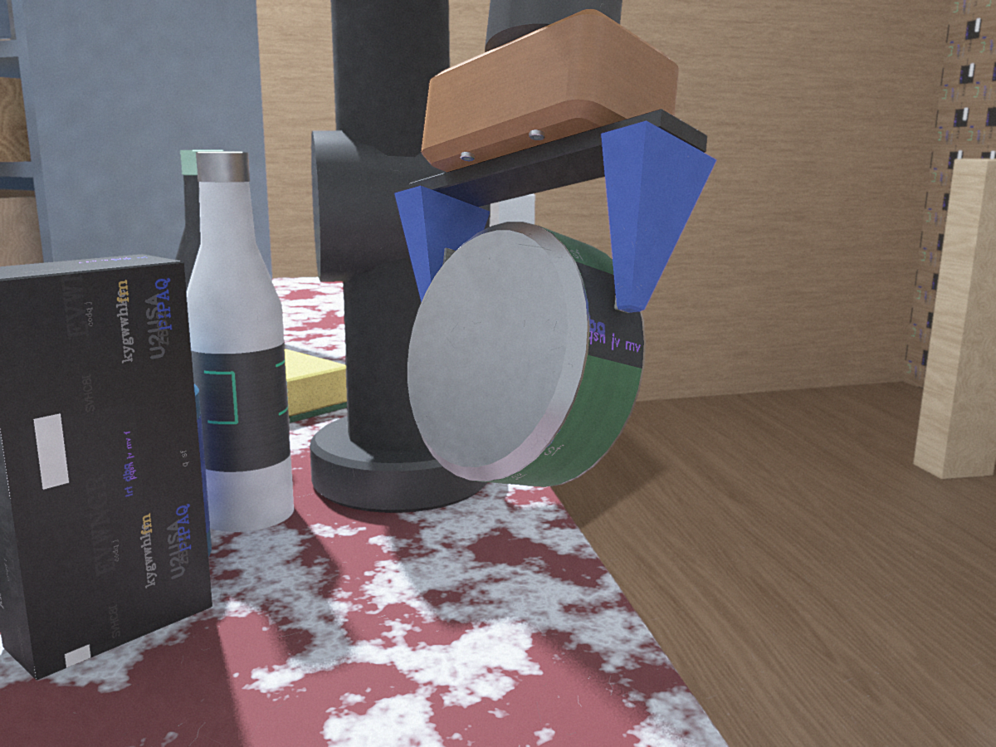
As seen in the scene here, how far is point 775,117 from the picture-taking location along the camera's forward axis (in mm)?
3760

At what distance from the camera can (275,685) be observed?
0.39 metres

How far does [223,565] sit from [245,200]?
0.705ft

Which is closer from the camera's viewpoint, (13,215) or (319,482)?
(319,482)

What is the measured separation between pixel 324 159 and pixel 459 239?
0.24 m

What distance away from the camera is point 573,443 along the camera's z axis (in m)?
0.26

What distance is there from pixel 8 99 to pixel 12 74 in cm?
24.0

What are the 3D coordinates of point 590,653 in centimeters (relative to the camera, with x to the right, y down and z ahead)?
(4.5, 13.5, 42.0)

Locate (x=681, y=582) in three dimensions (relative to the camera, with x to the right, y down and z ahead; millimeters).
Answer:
(482, 547, 2290)

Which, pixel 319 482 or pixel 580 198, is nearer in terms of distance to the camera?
pixel 319 482

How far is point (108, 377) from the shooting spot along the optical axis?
39.5 cm

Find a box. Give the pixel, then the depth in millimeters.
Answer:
[97,459], 398 millimeters

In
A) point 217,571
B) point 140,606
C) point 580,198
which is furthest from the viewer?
point 580,198

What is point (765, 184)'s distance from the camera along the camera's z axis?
382.6cm

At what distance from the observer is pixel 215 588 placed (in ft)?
1.57

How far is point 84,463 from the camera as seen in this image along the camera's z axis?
39.4cm

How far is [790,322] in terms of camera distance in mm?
4033

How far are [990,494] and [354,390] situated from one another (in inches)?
114.15
